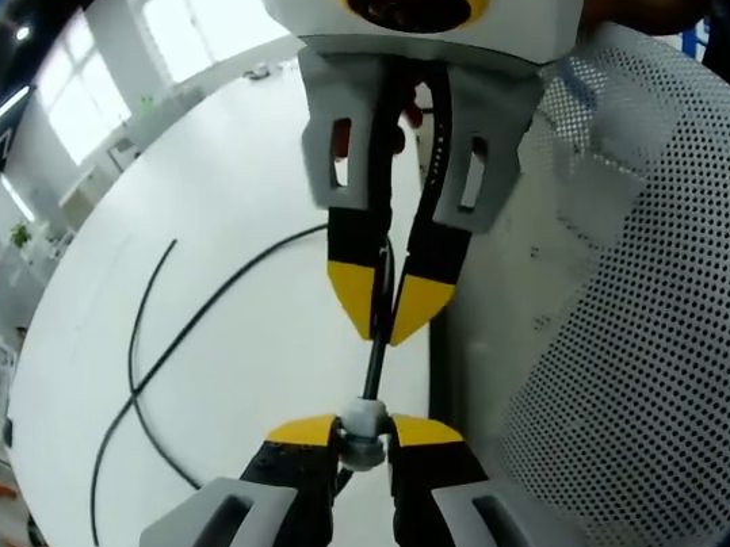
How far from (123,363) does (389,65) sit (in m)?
0.402

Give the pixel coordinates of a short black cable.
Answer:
(379, 354)

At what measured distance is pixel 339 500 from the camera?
0.488 feet

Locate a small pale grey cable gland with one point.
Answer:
[363,421]

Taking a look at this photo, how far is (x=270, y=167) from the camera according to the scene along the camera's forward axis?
432 millimetres

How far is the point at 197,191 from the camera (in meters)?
0.459

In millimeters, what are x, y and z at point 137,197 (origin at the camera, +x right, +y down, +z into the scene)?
(-614, -218, 577)

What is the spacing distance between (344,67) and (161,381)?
12.34 inches

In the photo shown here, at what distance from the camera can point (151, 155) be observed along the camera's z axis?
841 millimetres

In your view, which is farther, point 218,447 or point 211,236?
point 211,236

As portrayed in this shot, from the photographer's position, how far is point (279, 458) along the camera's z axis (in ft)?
0.225

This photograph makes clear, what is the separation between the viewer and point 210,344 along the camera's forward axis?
0.807 ft

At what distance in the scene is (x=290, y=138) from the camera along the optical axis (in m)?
0.490

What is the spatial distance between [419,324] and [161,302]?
1.106ft

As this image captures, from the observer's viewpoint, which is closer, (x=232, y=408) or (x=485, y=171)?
(x=485, y=171)

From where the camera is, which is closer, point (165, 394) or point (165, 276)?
point (165, 394)

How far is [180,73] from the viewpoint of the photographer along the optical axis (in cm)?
169.7

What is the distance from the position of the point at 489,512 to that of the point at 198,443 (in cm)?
24.3

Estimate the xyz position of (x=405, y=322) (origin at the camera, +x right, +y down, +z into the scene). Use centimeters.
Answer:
(1.7, 2.0, 11.7)
